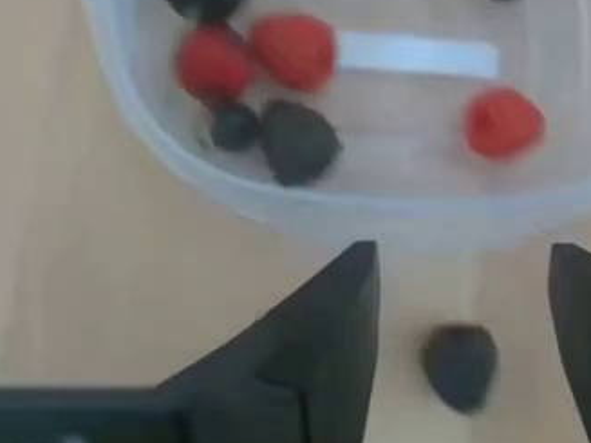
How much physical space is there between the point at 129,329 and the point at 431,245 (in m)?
0.100

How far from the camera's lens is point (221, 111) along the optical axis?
0.607 feet

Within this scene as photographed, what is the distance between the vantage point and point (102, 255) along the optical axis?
0.657 ft

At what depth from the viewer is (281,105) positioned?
0.598ft

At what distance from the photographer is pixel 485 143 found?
0.615ft

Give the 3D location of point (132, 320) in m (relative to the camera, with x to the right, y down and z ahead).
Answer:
(-0.050, 0.031, 0.198)

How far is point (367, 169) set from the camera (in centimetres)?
19.7

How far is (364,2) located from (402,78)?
3.0cm

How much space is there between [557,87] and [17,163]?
18.5cm

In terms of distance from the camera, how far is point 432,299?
19.3cm

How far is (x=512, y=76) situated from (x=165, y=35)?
0.397 feet

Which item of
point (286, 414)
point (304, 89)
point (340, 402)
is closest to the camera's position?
point (286, 414)

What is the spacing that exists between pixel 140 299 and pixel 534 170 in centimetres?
13.8

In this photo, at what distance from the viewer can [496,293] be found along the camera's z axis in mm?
193

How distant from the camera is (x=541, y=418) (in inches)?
7.50

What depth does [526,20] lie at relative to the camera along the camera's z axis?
0.662ft

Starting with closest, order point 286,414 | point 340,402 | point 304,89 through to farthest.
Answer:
1. point 286,414
2. point 340,402
3. point 304,89

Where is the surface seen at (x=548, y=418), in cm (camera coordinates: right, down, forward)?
(8.5, 6.7, 19.1)

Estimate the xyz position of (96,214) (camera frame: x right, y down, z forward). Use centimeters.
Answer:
(-6.2, -0.3, 20.2)

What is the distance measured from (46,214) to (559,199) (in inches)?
6.70

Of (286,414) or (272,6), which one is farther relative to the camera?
(272,6)

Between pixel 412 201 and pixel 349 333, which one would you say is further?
pixel 412 201
